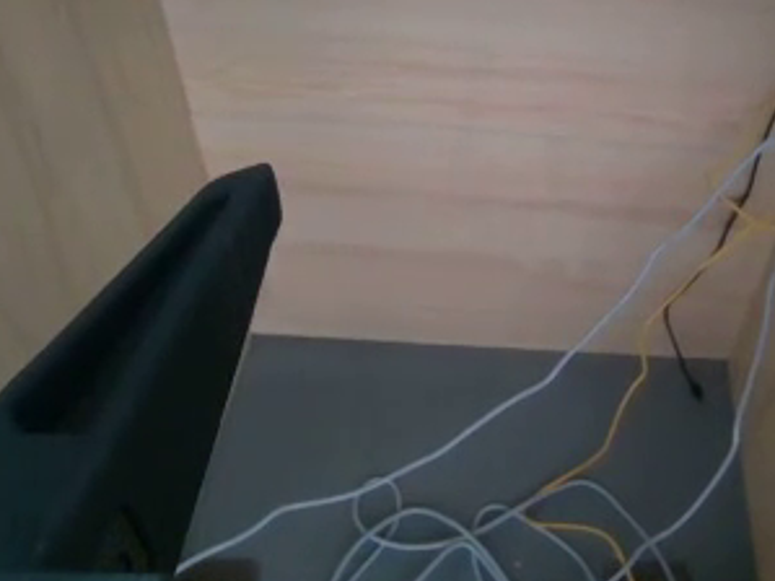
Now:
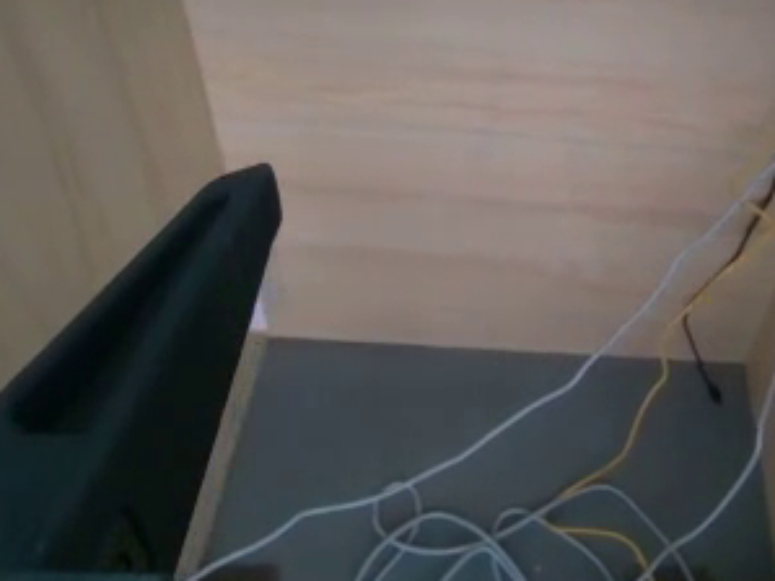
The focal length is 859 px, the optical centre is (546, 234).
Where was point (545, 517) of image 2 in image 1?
[524, 512]
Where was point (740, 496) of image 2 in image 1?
[717, 491]
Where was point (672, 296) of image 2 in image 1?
[652, 293]
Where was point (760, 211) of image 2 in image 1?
[738, 208]
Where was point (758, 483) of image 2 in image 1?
[736, 479]
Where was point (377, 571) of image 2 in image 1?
[356, 567]
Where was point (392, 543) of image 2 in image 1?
[372, 538]
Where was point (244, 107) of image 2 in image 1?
[223, 103]
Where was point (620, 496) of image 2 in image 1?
[600, 492]
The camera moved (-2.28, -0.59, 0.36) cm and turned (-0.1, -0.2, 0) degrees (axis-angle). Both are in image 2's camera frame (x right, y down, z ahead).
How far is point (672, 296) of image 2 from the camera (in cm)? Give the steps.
In image 1: (652, 293)
Lens distortion: small
Without the rotation = (652, 293) rotated by (0.1, 0.2, 0) degrees = (655, 292)
Parallax in x = 655 - 672 = -17 px
Pixels from centre = 655 - 546 = 109 px
Depth = (focal length · move right - pixels from centre · move ahead) / parallax = (859 · (-2.28) - 109 · 0.36) / (-17) = (-1958.52 - 39.24) / (-17) = -1997.76 / (-17) = 117.5 cm
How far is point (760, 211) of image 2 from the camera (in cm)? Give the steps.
In image 1: (738, 208)
Lens distortion: small
Without the rotation = (738, 208) rotated by (0.1, 0.2, 0) degrees = (741, 206)
Parallax in x = 741 - 760 = -19 px
Pixels from centre = 741 - 546 = 195 px
Depth = (focal length · move right - pixels from centre · move ahead) / parallax = (859 · (-2.28) - 195 · 0.36) / (-19) = (-1958.52 - 70.2) / (-19) = -2028.72 / (-19) = 106.8 cm
